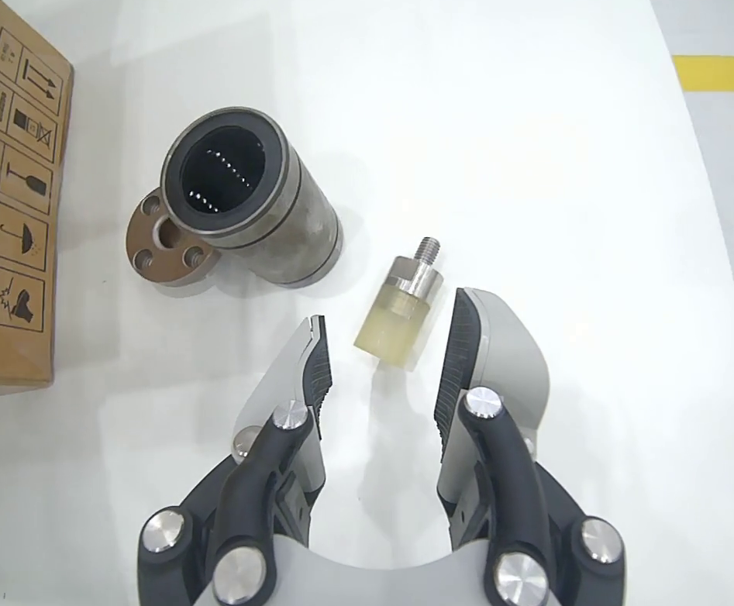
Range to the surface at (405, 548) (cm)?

17.0 cm.

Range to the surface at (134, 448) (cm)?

21.1 cm.

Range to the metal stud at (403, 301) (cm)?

16.8 cm.

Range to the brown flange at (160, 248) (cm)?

20.1 cm.

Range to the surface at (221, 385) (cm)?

20.6 cm.

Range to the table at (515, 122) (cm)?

19.4 cm.

